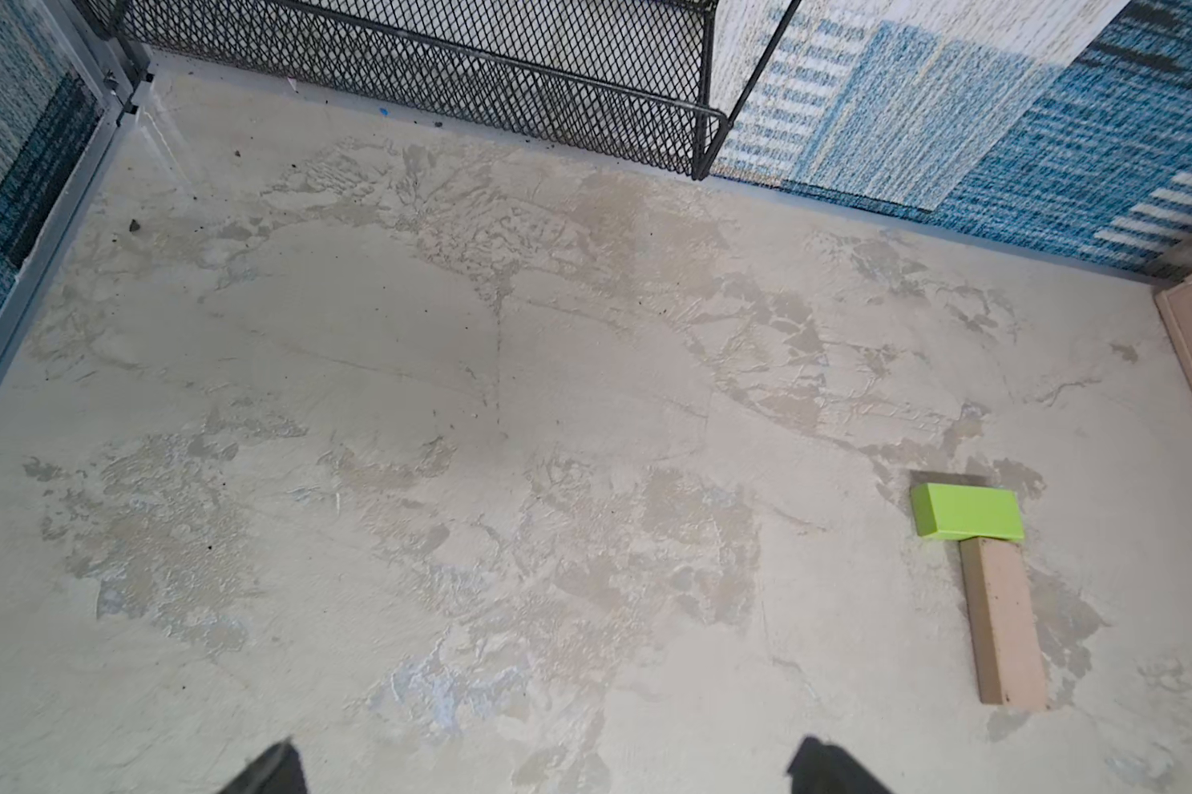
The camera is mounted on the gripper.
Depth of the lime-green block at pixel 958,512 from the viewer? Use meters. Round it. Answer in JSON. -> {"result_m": 0.33}
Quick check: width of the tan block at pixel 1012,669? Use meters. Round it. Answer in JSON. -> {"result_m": 0.04}
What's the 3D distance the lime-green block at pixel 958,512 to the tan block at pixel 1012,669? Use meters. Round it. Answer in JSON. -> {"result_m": 0.09}
